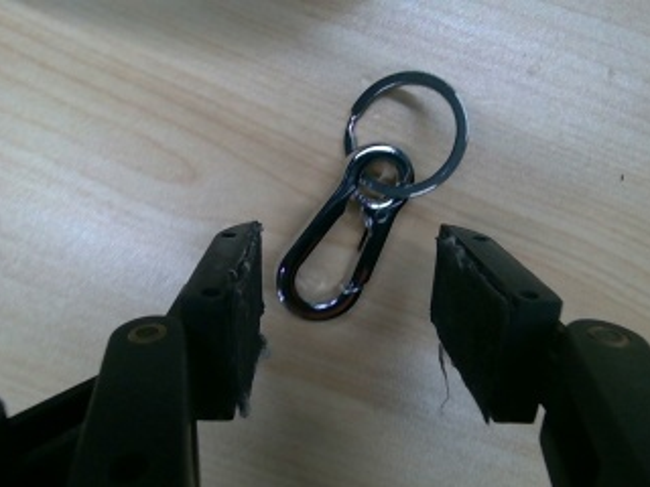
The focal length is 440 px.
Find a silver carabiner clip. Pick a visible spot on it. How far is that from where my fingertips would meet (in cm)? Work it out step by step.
Where the fingertips would meet: at (347, 269), depth ≈ 11.2 cm
Silver carabiner clip: at (380, 207), depth ≈ 11.2 cm
Forward = object depth - fingertip depth = 11.2 - 11.2 = 0.0 cm
Right of the fingertips ≈ 0.9 cm
Down from the fingertips ≈ -1.5 cm
Distance = sqrt(forward^2 + right^2 + down^2) = sqrt(0.0^2 + 0.9^2 + (-1.5)^2) = 1.7 cm
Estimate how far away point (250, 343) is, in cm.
8.6
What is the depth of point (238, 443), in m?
0.13
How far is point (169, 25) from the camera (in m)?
0.11
